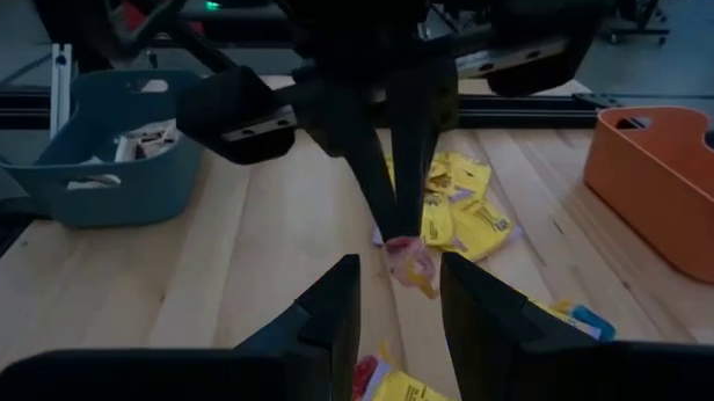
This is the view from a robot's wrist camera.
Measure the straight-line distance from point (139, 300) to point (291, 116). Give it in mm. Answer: 212 millimetres
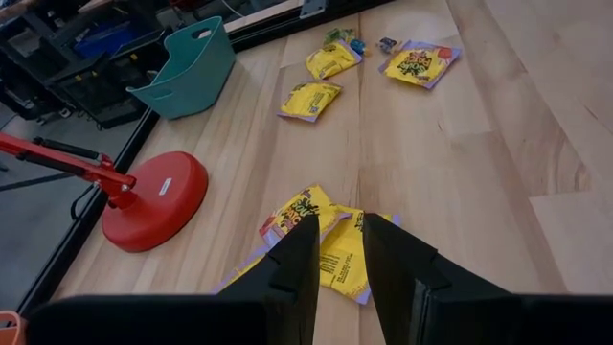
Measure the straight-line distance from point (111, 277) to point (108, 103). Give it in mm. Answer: 2817 millimetres
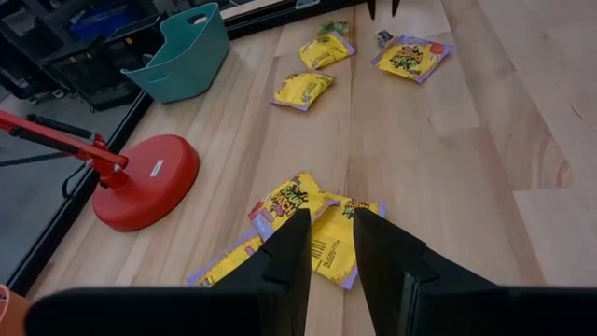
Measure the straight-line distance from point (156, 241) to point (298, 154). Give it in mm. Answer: 193 millimetres
